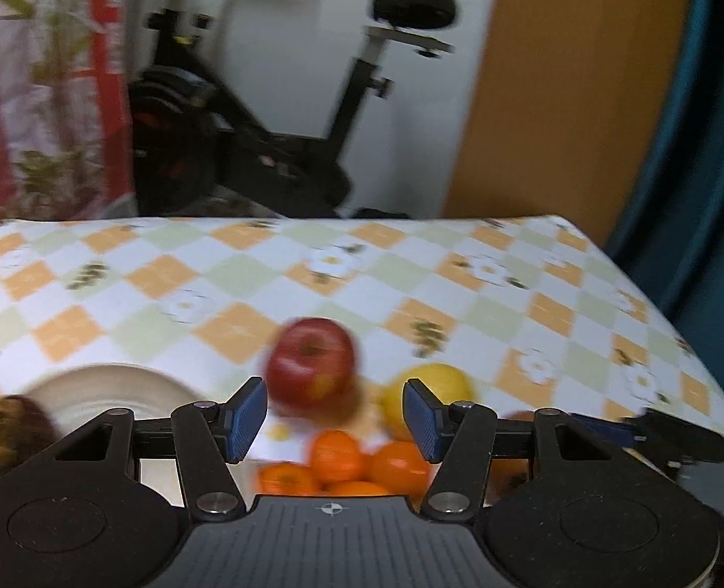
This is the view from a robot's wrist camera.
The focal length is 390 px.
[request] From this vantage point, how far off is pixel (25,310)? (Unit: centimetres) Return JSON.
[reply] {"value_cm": 27.5}
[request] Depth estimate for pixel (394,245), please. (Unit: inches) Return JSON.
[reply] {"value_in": 17.9}
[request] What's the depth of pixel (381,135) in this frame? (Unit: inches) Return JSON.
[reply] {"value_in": 47.1}
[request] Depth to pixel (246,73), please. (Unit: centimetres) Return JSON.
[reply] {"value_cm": 113.5}
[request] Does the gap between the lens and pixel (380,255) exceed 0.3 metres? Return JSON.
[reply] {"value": true}
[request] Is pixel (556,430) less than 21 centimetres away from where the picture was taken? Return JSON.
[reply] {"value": true}
